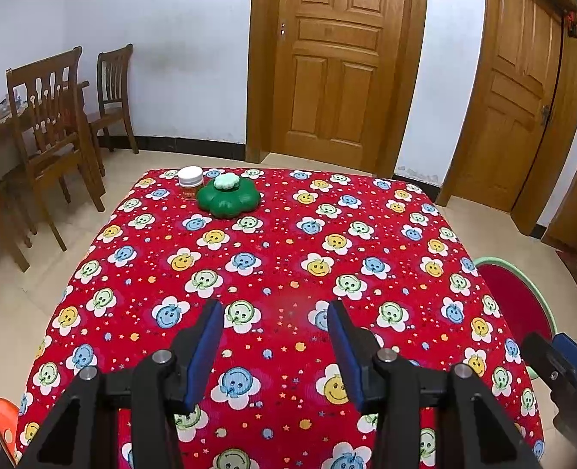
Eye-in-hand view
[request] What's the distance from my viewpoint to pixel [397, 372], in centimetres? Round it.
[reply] 7
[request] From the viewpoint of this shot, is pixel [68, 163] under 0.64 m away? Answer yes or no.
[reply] No.
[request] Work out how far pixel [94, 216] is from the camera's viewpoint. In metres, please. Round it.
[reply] 1.21
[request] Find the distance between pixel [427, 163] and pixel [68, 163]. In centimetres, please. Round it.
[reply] 200
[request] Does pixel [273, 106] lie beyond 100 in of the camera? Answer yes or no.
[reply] No.
